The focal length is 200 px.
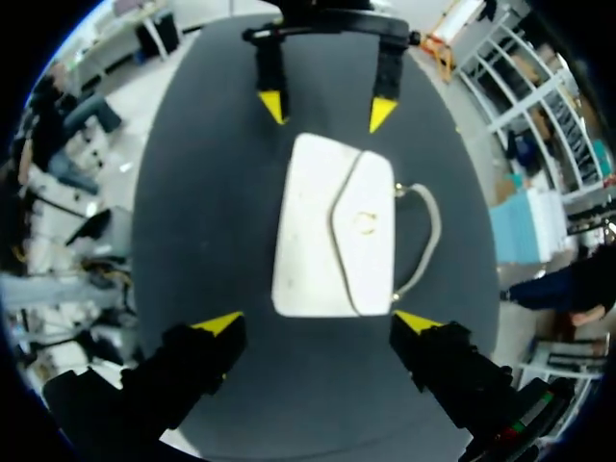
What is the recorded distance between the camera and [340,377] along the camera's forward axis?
0.778ft

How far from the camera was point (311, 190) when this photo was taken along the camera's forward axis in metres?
0.209

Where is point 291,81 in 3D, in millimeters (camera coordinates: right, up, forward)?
(-49, 300, 302)

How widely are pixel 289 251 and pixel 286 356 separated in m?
0.144

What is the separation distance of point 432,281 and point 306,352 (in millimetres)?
221

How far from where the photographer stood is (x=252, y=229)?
0.815ft

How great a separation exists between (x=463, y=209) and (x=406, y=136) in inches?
7.17

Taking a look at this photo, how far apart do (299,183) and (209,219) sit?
0.130 metres

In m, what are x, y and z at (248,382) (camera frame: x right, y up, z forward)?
(-0.091, -0.192, 0.214)

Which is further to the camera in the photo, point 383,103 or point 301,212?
point 301,212

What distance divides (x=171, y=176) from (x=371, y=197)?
0.279 meters

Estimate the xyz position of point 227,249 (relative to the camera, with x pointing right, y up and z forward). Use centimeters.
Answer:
(-11.2, -1.3, 23.8)

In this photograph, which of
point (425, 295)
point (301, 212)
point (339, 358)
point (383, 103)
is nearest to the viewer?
point (383, 103)

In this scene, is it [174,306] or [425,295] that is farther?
[425,295]

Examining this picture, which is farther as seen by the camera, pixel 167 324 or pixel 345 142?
pixel 345 142

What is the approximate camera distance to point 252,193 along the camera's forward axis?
25.5 centimetres

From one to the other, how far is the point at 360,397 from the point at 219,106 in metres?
0.524

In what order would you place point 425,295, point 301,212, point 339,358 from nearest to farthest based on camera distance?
point 301,212 → point 339,358 → point 425,295

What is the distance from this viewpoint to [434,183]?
0.320 meters

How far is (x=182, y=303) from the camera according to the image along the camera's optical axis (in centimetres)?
21.5

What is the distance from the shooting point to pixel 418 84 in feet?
1.259

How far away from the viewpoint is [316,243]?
0.662ft

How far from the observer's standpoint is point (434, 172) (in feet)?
1.067
